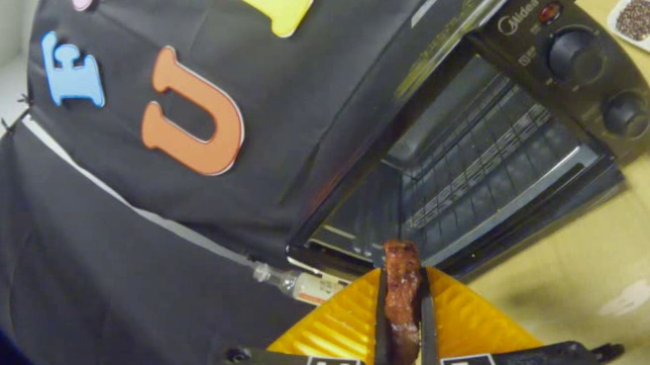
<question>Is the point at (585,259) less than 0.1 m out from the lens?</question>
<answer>no</answer>
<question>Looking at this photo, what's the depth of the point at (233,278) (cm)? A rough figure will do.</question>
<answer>94 cm</answer>
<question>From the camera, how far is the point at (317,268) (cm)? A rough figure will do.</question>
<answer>31 cm</answer>
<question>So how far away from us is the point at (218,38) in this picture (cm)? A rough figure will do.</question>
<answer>59 cm</answer>
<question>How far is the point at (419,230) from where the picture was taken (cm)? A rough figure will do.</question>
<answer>37 cm</answer>
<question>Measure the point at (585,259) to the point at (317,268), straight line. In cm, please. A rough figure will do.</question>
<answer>25 cm</answer>
